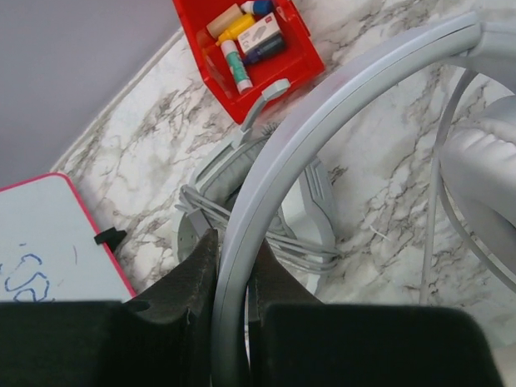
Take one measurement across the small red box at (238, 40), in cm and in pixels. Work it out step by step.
Physical size ≈ 12.2 cm
Edge pixels: (197, 63), (295, 9)
Size in pixels = √((295 - 197)² + (63 - 9)²) = 112 px
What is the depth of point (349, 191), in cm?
38.6
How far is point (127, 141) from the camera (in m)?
0.555
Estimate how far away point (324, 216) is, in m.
0.325
